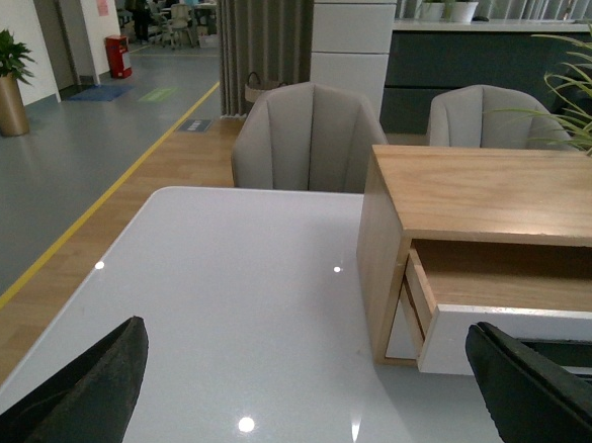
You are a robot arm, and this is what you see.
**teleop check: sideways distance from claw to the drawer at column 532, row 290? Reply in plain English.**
Centering the tool tip on the drawer at column 532, row 290 calls for a sideways translation of 0.274 metres to the right.

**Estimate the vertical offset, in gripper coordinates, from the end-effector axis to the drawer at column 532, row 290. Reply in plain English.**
The up/down move of the end effector in its own frame that lines it up with the drawer at column 532, row 290 is 0.182 metres down.

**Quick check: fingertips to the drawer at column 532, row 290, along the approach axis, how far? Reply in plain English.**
Along the tool axis, the drawer at column 532, row 290 sits beyond the tool tip by 0.269 metres.

